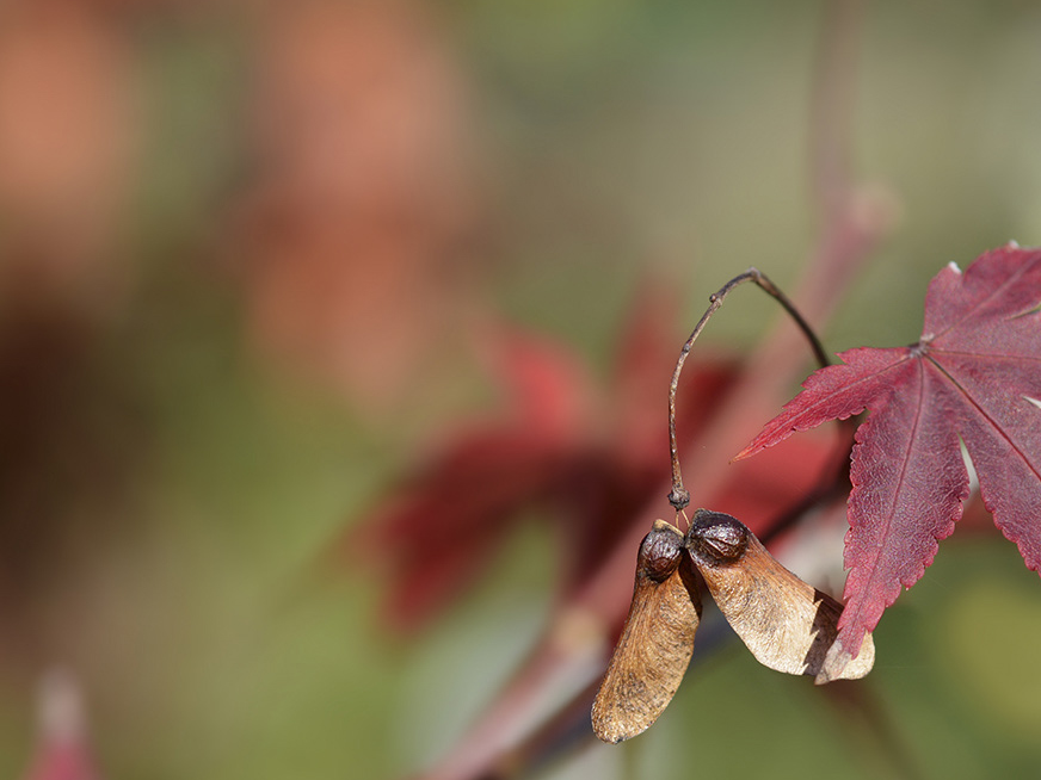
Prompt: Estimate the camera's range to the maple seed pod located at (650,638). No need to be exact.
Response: around 13 centimeters

